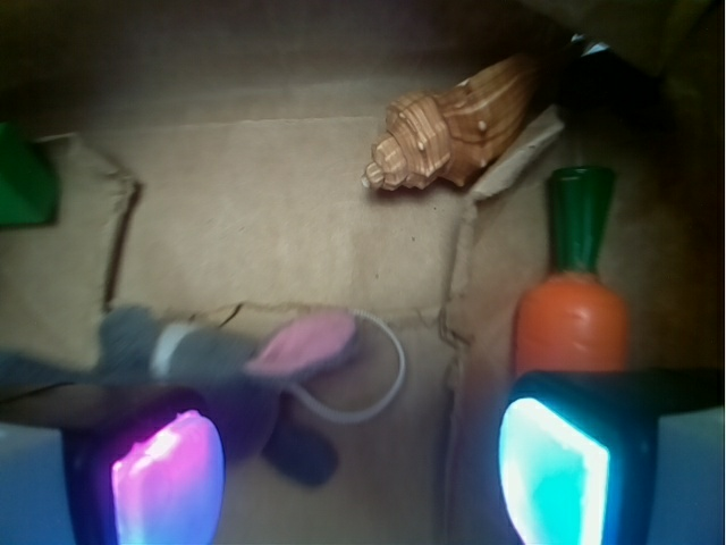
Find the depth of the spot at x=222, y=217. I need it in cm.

about 11.8 cm

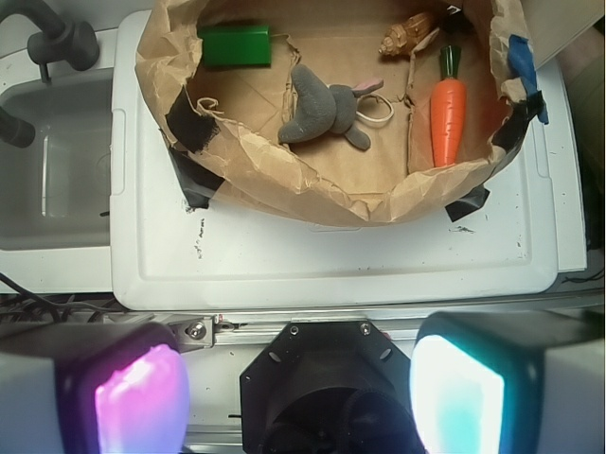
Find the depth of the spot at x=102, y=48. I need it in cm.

about 30.8 cm

